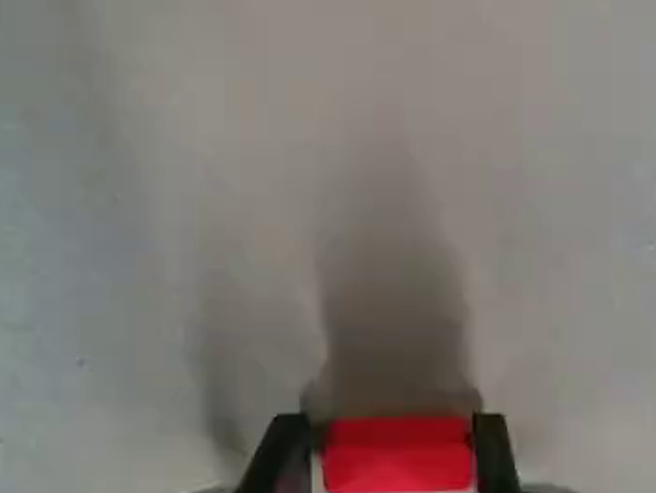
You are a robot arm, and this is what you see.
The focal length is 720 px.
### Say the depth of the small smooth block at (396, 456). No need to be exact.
15 cm

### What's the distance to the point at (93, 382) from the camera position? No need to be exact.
17 cm

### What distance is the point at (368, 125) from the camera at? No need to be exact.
15 cm

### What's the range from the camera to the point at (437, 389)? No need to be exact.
16 cm

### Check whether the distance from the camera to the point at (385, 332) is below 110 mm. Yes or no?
No

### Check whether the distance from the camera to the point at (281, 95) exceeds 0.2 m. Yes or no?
No

